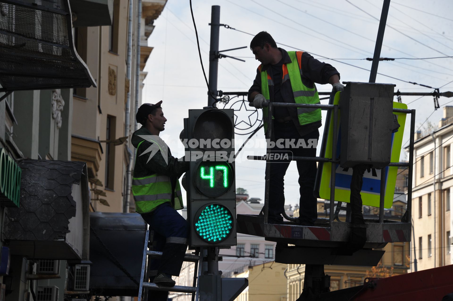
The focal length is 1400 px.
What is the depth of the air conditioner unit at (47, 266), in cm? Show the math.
Opposite edges: (36, 266), (59, 267)
Physical span ≈ 37.3 cm
Span in pixels = √((59 - 36)² + (267 - 266)²) = 23 px
Distance from the camera = focal length × physical span / span in pixels = 1400 × 37.3 / 23 = 2270.4 cm
